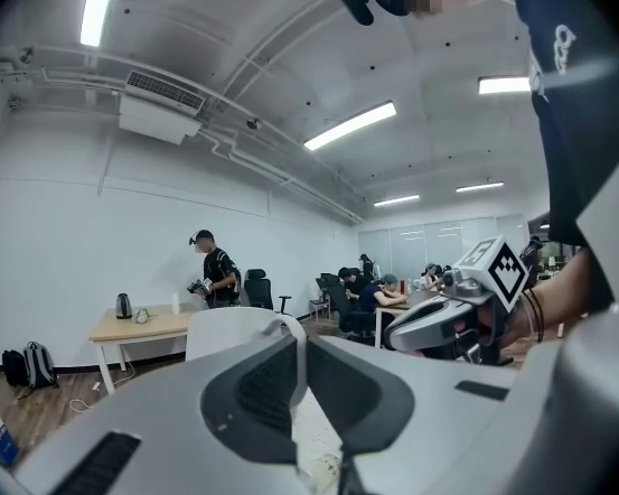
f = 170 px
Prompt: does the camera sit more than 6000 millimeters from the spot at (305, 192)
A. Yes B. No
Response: B

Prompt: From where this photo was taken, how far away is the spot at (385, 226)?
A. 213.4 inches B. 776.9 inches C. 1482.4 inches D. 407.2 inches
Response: A

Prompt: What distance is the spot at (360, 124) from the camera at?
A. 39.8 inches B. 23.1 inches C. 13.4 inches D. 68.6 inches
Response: D

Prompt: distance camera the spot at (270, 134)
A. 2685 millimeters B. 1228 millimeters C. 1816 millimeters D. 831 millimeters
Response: A

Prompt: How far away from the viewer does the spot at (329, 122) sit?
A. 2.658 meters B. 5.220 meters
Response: A

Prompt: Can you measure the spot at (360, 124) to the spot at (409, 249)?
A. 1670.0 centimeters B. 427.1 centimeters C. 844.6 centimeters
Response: B

